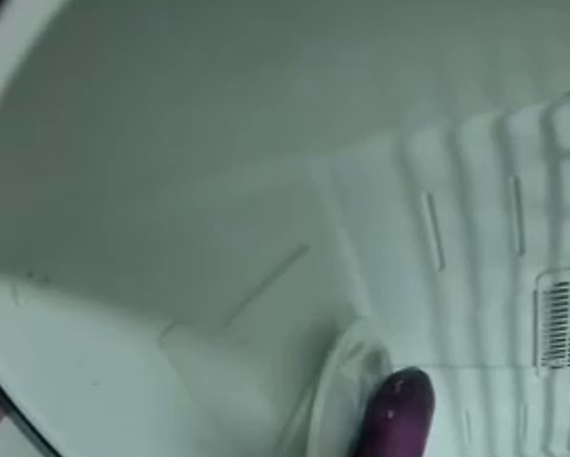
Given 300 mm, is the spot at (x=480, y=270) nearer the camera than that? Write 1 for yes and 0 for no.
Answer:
1
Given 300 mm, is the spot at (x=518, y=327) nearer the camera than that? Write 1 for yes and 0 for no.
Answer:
1
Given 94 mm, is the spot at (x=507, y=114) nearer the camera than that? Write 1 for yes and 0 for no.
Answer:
0
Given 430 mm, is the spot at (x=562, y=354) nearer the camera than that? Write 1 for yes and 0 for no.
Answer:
1
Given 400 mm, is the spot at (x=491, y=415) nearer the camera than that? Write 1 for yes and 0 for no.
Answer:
1
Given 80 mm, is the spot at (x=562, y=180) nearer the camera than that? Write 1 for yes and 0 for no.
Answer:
0
